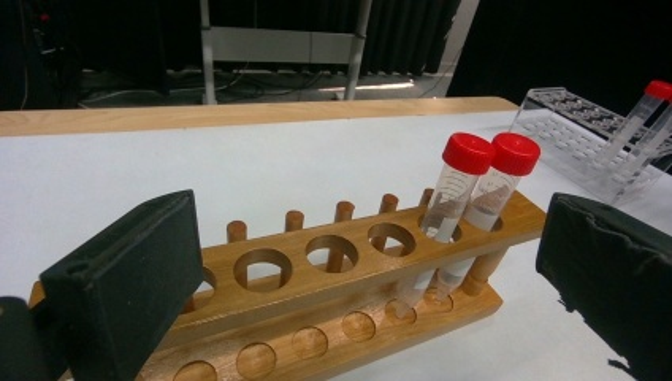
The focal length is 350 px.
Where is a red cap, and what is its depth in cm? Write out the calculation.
Pixel: (469, 151)
Edges: (447, 146), (491, 161)
Size in the image = √((491 − 447)² + (161 − 146)²) = 46 px
Real size ≈ 1.9 cm
Depth = focal length × real size / size in the image = 350 × 1.9 / 46 = 14.5 cm
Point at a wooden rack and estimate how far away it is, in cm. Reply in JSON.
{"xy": [295, 324], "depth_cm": 19.6}
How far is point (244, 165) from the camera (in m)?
0.34
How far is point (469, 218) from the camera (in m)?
0.18
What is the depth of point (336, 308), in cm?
20.8
